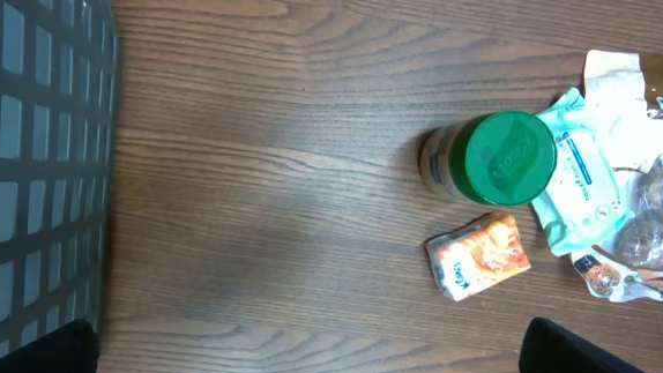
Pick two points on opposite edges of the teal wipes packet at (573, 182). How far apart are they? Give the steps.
True span ≈ 12.4 cm
Opposite edges: (550, 109), (594, 243)
Apparent span = √((594 − 550)² + (243 − 109)²) = 141 px
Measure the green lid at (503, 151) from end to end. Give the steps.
True span ≈ 5.9 cm
Opposite edges: (503, 112), (503, 204)
Apparent span = 204 − 112 = 92 px
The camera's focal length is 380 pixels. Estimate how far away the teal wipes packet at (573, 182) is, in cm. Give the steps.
Distance = focal length × true span / apparent span = 380 × 12.4 / 141 = 33.4 cm
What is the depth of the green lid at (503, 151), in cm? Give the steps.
Distance = focal length × true span / apparent span = 380 × 5.9 / 92 = 24.4 cm
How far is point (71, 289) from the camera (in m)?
0.246
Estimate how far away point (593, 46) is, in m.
0.335
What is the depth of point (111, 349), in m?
0.336
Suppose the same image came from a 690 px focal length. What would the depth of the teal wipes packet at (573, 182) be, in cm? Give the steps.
Distance = focal length × true span / apparent span = 690 × 12.4 / 141 = 60.7 cm
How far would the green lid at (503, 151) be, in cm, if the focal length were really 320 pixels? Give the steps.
Distance = focal length × true span / apparent span = 320 × 5.9 / 92 = 20.5 cm
